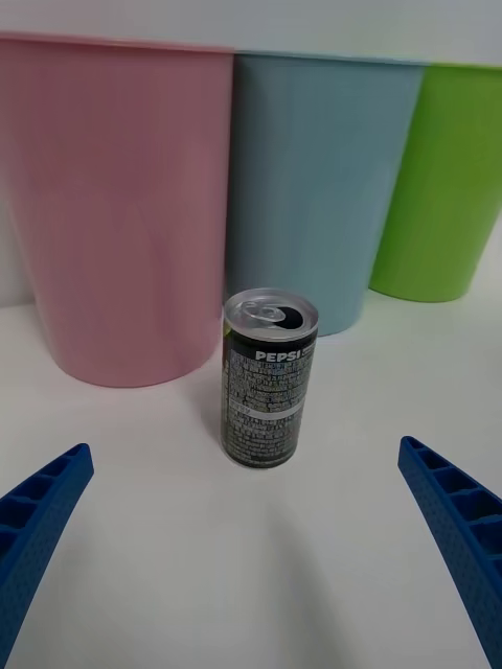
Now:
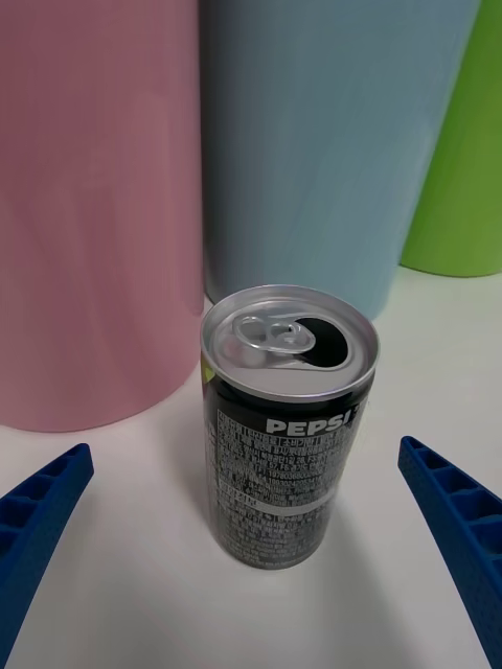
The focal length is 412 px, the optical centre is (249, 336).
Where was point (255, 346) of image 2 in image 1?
[252, 316]
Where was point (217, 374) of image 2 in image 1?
[232, 328]
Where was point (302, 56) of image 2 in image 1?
[294, 152]
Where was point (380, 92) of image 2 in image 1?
[344, 174]
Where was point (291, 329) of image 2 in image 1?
[273, 310]
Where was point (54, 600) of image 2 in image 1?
[124, 475]
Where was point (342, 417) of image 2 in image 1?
[295, 353]
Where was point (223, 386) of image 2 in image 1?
[234, 333]
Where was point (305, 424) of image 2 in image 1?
[276, 355]
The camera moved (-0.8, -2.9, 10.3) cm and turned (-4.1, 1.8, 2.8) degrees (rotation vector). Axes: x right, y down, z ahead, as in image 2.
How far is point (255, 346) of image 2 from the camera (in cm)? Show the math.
Match in image 1: (252, 316)
Lens distortion: small
Corrected for the turn = (252, 316) rotated by (4.1, -1.8, -2.8) degrees = (237, 286)
Parallax in y = 286 − 346 = -60 px
Pixels from centre = 286 − 336 = -50 px
Depth = (focal length × move down − pixels from centre × move ahead) ÷ parallax = (412 × (-2.9) − (-50) × 10.3) ÷ (-60) = (-1194.8 − (-515)) ÷ (-60) = -679.8 ÷ (-60) = 11.3 cm
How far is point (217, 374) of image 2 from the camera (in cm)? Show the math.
Match in image 1: (232, 328)
Lens distortion: small
Corrected for the turn = (232, 328) rotated by (4.1, -1.8, -2.8) degrees = (218, 300)
Parallax in y = 300 − 374 = -74 px
Pixels from centre = 300 − 336 = -36 px
Depth = (focal length × move down − pixels from centre × move ahead) ÷ parallax = (412 × (-2.9) − (-36) × 10.3) ÷ (-74) = (-1194.8 − (-370.8)) ÷ (-74) = -824 ÷ (-74) = 11.1 cm
